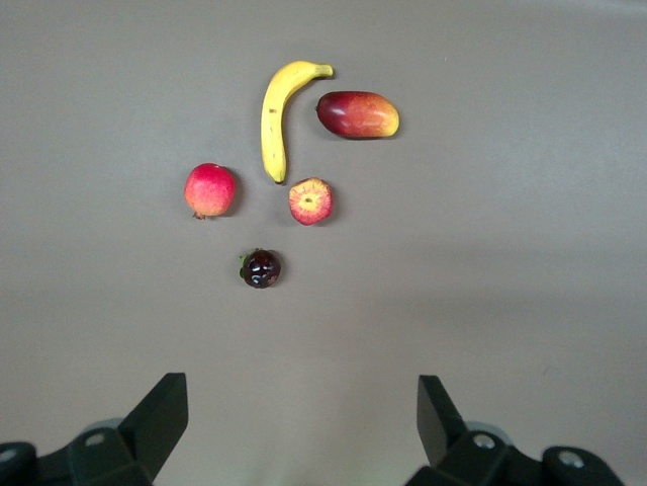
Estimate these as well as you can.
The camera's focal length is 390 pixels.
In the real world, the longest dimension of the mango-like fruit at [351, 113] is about 12 cm.
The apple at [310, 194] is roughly 6 cm across.
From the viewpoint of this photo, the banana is 57 cm away.
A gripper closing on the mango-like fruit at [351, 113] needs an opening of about 6 cm.
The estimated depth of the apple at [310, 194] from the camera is 57 cm.
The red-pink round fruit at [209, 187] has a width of 8 cm.
